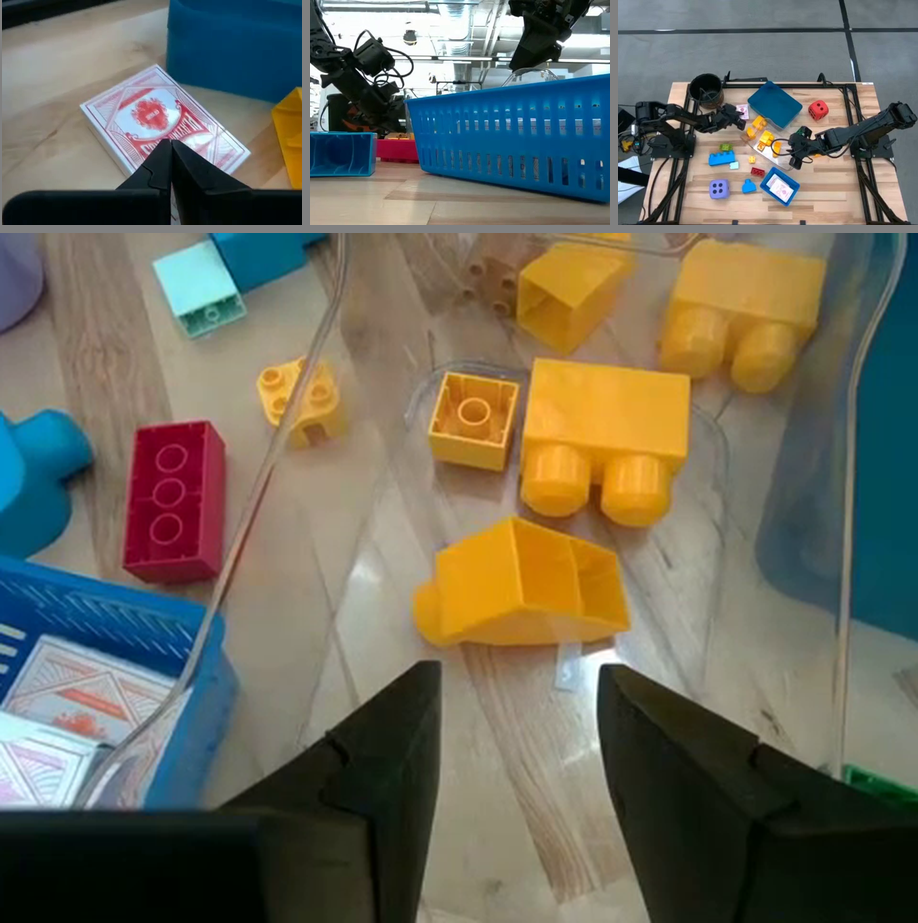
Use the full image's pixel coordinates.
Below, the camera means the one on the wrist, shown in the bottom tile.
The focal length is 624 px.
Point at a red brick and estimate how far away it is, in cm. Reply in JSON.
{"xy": [171, 498], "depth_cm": 25.9}
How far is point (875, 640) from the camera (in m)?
0.246
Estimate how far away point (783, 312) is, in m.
0.263
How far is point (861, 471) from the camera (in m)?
0.275
